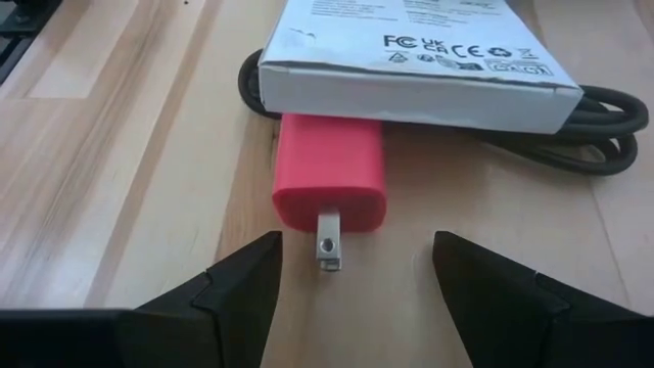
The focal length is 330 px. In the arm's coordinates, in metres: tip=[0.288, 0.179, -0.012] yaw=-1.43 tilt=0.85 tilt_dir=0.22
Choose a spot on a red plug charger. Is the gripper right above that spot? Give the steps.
Red plug charger: at (329, 175)
Spot straight below the gripper: (360, 246)
Error right in the image ≈ -0.008 m
Error up in the image ≈ 0.010 m
Image right, in the arm's axes = (cos(yaw), sin(yaw)) = (cos(-1.43), sin(-1.43)) = (0.140, -0.990)
Image up, in the arm's axes = (-sin(yaw), cos(yaw)) = (0.990, 0.140)
Move = error right × image right + error up × image up = -0.008 × (0.140, -0.990) + 0.010 × (0.990, 0.140) = (0.009, 0.009) m
New position = tip + move = (0.288, 0.179) + (0.009, 0.009) = (0.297, 0.188) m
Length of the move = √(0.009² + 0.009²) = 0.013 m
Lined up (within 0.02 m)? 0.013 < 0.02, so yes
